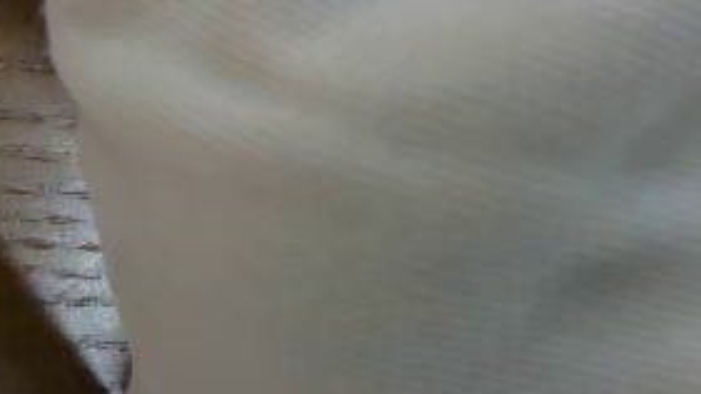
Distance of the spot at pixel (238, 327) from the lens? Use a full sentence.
The distance between the lens and the spot at pixel (238, 327) is 62 millimeters.
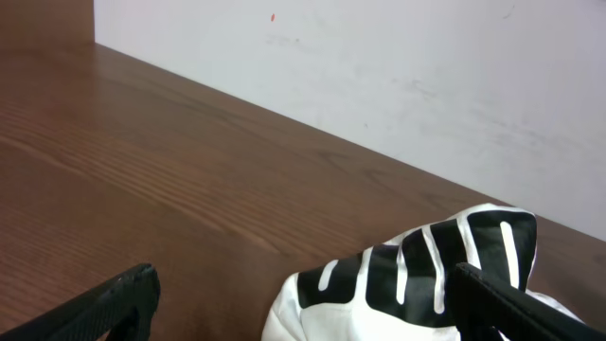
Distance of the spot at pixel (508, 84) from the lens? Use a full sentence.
The distance between the lens and the spot at pixel (508, 84) is 522 millimeters.
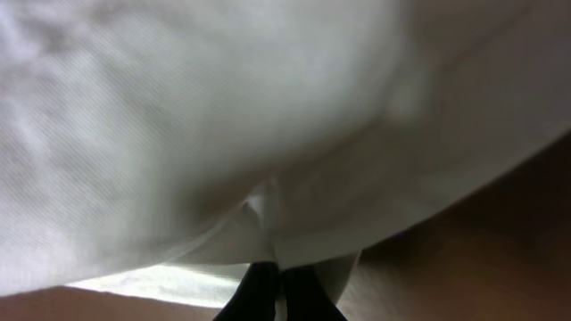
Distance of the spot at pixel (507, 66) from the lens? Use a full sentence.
The distance between the lens and the spot at pixel (507, 66) is 102 millimeters.
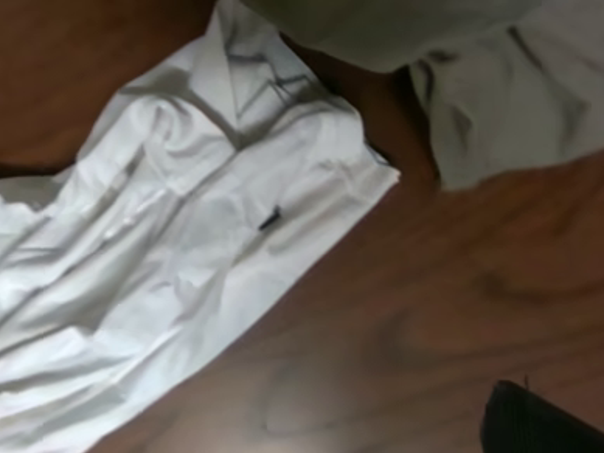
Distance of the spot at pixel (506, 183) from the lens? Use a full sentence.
The distance between the lens and the spot at pixel (506, 183) is 328 millimeters.
